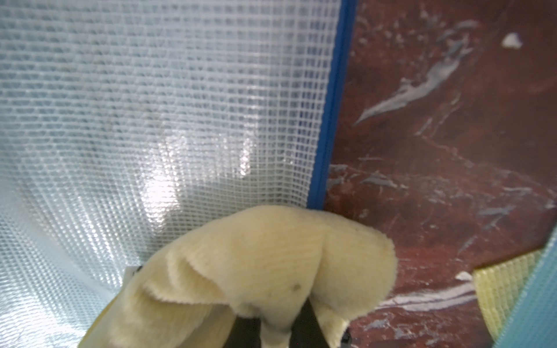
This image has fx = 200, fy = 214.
Which is closer to the camera if you compare the surface at (x=365, y=74) and the surface at (x=134, y=187)?
the surface at (x=365, y=74)
What depth would a depth sensor at the camera report for the surface at (x=463, y=206)? A rough figure will do.
~85 millimeters
Give the 3D distance separating the surface at (x=463, y=206) and the surface at (x=317, y=150). A rough figure will do.
~69 millimeters
